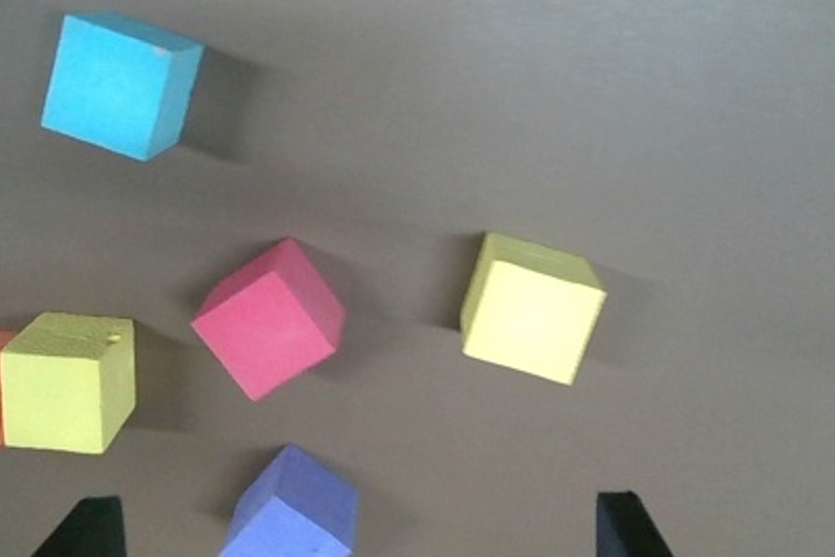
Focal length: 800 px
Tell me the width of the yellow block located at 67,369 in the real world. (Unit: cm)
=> 7.8 centimeters
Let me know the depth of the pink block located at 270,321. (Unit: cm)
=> 44.7 centimeters
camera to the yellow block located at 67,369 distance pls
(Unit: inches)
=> 18.0 inches
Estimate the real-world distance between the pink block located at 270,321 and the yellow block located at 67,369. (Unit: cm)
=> 12.2 centimeters
